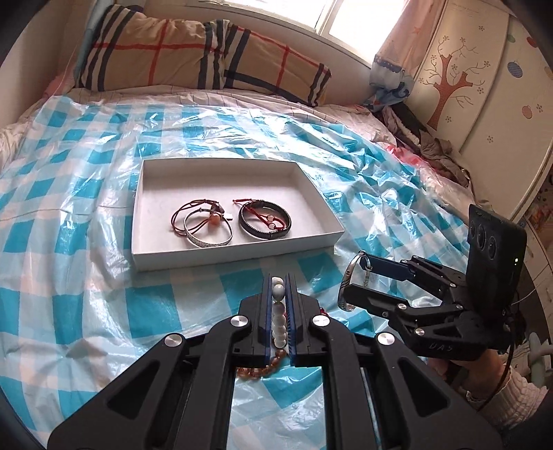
(1) Is distance camera to the spot at x=203, y=324 smaller than 4.3 inches?
Solution: No.
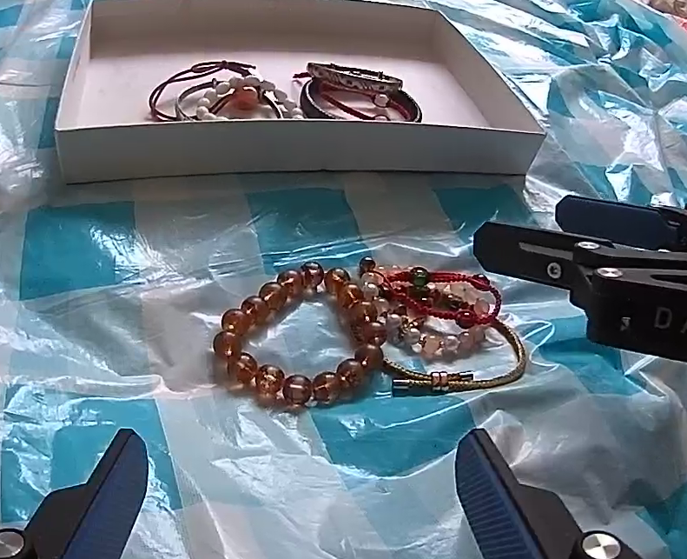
(2) Is distance camera to the spot at x=389, y=196 smaller than 18 inches?
Solution: Yes.
